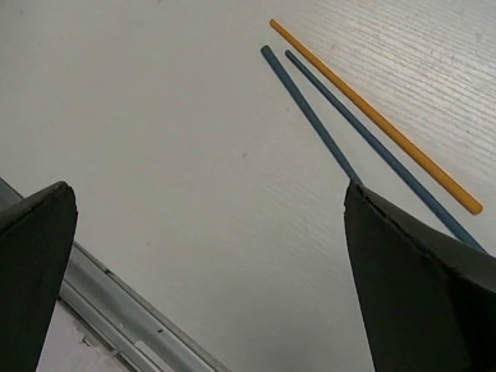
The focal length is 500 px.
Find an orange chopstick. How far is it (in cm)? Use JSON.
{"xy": [376, 118], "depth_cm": 33.0}
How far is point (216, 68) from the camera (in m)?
0.38
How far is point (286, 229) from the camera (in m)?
0.35
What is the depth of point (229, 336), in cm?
35.3
